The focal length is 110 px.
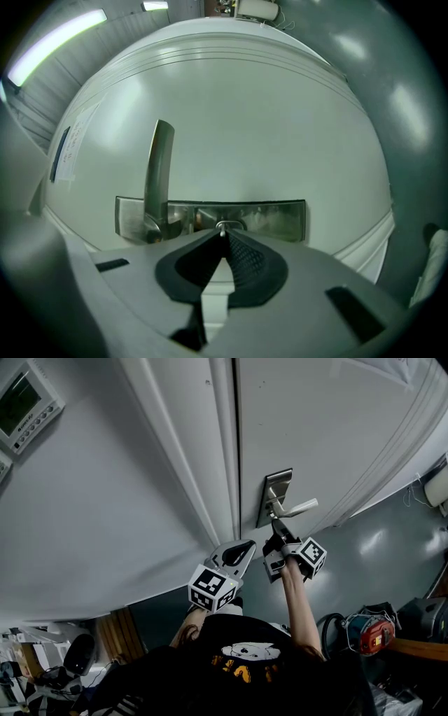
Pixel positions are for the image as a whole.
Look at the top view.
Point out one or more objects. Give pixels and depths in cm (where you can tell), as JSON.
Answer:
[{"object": "handle", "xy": [158, 172], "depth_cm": 9.3}, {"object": "plate", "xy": [274, 217], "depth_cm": 13.9}, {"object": "key", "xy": [222, 227]}]

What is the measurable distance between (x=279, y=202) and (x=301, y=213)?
0.047 m

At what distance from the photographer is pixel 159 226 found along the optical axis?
86mm

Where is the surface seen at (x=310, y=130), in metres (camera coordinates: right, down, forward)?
(0.194, -0.106, 0.188)

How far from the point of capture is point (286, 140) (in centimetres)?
17.6

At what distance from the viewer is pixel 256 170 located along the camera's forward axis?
16.2 cm

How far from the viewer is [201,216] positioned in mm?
134

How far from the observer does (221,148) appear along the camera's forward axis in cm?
16.7

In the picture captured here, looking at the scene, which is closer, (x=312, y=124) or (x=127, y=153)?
(x=127, y=153)

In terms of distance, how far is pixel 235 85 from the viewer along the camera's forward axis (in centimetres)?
20.5

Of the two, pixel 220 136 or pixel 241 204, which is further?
pixel 220 136

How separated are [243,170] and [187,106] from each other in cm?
17.3

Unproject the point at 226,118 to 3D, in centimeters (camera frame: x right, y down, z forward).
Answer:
(0.3, -10.8, 18.0)

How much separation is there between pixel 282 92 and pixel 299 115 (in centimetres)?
8.0

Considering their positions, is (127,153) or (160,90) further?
(160,90)

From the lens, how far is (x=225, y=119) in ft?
0.591

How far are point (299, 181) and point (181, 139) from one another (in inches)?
8.54

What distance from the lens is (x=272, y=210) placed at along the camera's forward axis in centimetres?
14.1
